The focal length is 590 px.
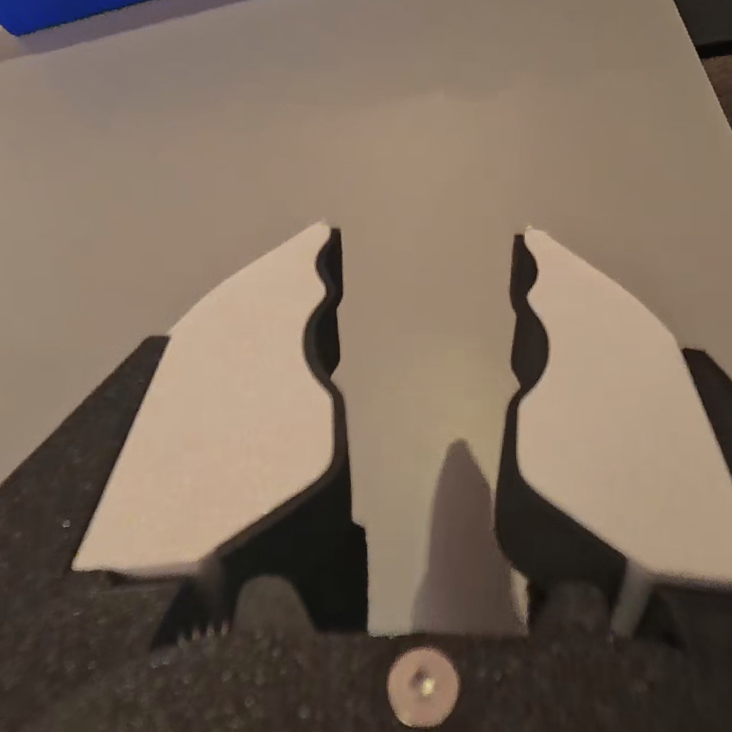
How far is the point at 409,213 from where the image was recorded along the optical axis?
26.7 centimetres

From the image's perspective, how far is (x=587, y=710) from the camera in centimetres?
5.1

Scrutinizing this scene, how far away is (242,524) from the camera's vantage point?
0.232ft

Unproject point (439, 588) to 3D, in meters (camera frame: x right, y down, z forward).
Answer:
(0.026, 0.072, 0.209)

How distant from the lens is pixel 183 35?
1.213 feet

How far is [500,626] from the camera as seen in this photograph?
7.86 inches

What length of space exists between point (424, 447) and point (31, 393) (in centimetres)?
18.6

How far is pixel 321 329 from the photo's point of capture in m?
0.10

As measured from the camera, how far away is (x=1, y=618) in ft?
0.21

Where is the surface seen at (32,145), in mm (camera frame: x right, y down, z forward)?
(-199, -136, 367)

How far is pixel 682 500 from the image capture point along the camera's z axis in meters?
0.07

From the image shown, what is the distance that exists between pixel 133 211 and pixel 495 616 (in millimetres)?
260

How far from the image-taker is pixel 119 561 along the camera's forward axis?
69 mm

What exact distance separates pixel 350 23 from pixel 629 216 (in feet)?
0.69

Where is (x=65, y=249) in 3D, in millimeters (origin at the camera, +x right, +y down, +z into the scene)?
(-155, -64, 324)
